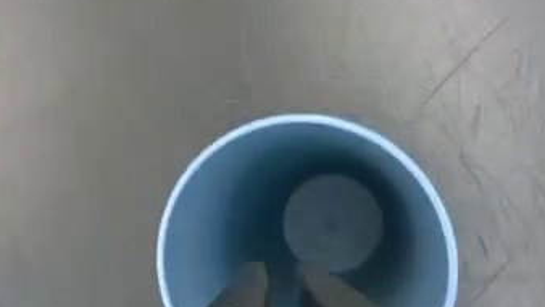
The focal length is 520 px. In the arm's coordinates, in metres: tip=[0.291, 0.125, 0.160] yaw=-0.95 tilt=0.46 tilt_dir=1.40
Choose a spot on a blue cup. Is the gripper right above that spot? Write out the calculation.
Blue cup: at (302, 191)
Where the gripper would land: (357, 218)
Error right in the image ~ -0.027 m
Error up in the image ~ 0.013 m
Image right, in the arm's axes = (cos(yaw), sin(yaw)) = (cos(-0.95), sin(-0.95)) = (0.582, -0.813)
Image up, in the arm's axes = (-sin(yaw), cos(yaw)) = (0.813, 0.582)
Move = error right * image right + error up * image up = -0.027 * (0.582, -0.813) + 0.013 * (0.813, 0.582) = (-0.005, 0.030) m
New position = tip + move = (0.291, 0.125) + (-0.005, 0.030) = (0.286, 0.155) m
Length of the move = sqrt((-0.005)**2 + 0.030**2) = 0.030 m
Lined up (within 0.02 m)? 0.030 >= 0.02, so no
